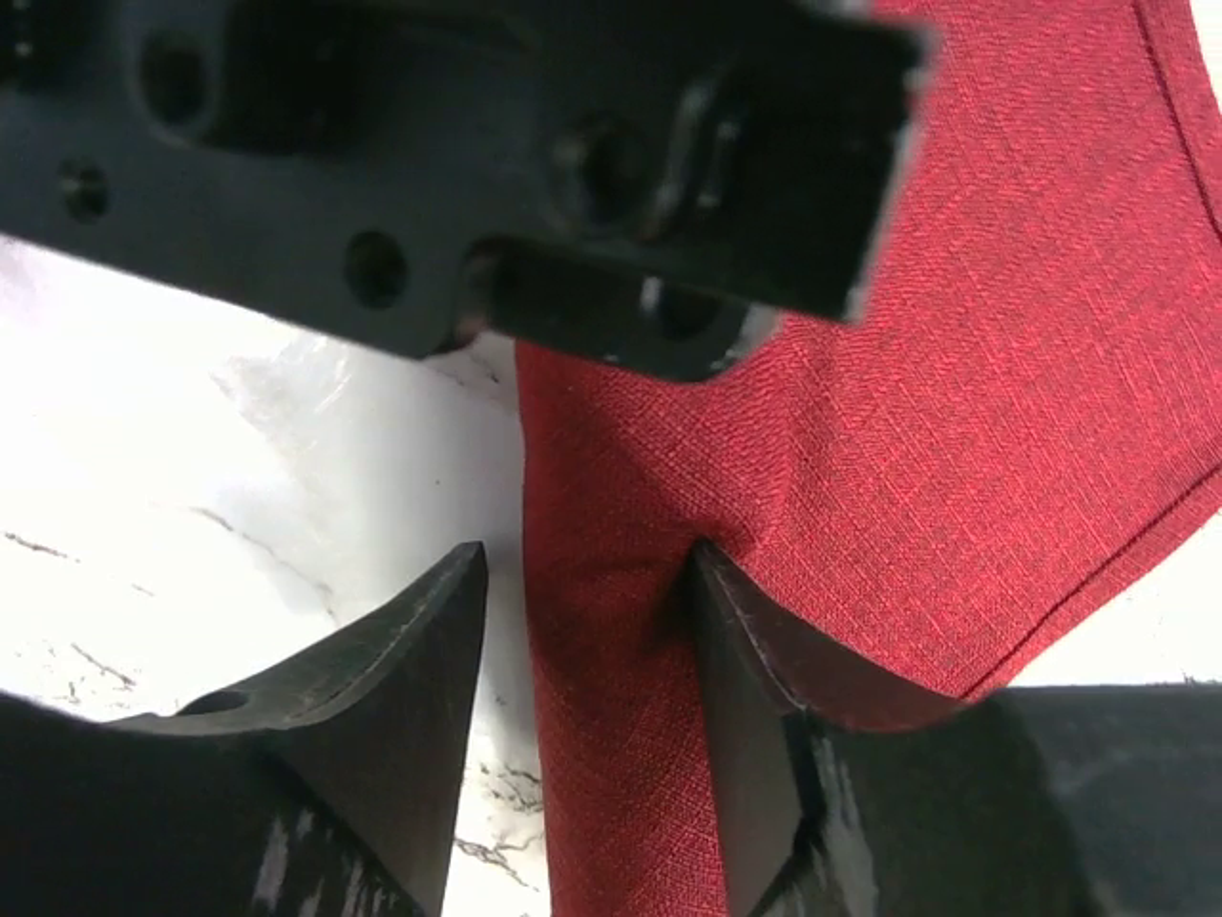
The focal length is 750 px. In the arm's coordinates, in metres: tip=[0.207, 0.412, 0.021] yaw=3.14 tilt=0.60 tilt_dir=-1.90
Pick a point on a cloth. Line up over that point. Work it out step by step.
Cloth: at (948, 476)
Spot straight below the gripper: (585, 561)
Error right in the image ≈ 0.086 m
Error up in the image ≈ 0.007 m
Image right, in the arm's axes = (cos(yaw), sin(yaw)) = (cos(3.14), sin(3.14)) = (-1.000, 0.002)
Image up, in the arm's axes = (-sin(yaw), cos(yaw)) = (-0.002, -1.000)
Move = error right × image right + error up × image up = 0.086 × (-1.000, 0.002) + 0.007 × (-0.002, -1.000) = (-0.086, -0.007) m
Target = tip + move = (0.207, 0.412) + (-0.086, -0.007) = (0.121, 0.405) m
Length of the move = √((-0.086)² + (-0.007)²) = 0.086 m
Lined up before the move (within 0.02 m)? 0.086 ≥ 0.02, so no
